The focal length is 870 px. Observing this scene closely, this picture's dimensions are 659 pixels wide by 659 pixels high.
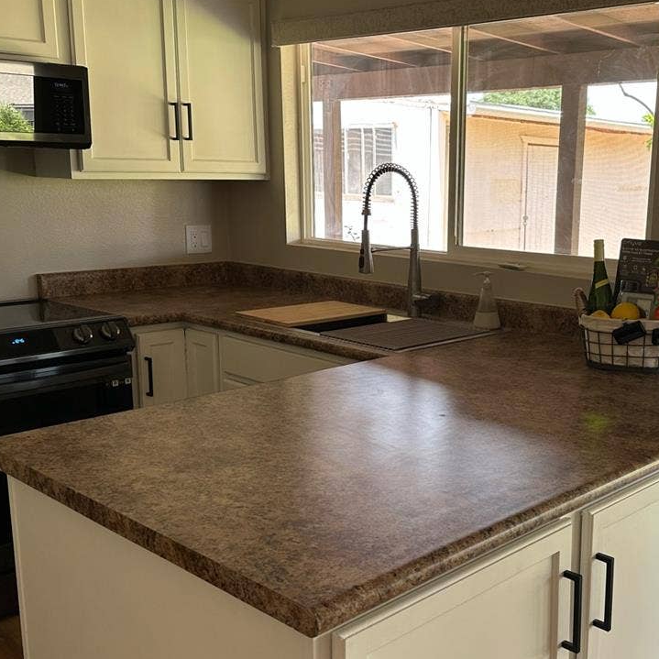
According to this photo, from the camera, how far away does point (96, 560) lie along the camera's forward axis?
144cm

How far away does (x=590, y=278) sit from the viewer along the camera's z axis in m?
2.67

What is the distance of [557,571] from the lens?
142 cm

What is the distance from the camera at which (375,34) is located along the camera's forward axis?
313 cm

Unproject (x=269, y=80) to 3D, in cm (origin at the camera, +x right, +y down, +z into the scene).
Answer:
(-25, -103, 361)

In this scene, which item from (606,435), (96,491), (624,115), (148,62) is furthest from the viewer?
(148,62)

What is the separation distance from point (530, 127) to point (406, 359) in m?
0.95

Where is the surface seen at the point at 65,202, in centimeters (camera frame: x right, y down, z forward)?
(-102, -49, 336)

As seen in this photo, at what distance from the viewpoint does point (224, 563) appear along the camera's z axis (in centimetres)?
113

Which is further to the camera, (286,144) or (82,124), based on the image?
(286,144)

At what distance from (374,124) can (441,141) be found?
35 cm

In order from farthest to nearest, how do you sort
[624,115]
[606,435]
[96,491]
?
[624,115], [606,435], [96,491]

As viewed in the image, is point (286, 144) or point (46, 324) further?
point (286, 144)

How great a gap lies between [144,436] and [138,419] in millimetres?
128

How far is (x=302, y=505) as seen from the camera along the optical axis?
1327 mm

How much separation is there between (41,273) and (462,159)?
1631 mm

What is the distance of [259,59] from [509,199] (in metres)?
1.30

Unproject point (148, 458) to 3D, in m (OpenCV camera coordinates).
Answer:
(-0.32, 0.23, 1.54)

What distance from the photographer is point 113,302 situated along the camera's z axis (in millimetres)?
3301

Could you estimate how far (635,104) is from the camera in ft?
8.33

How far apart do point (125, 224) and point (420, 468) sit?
2.39 meters

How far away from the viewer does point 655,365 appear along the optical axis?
2.18 metres

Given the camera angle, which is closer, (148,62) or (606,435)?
(606,435)
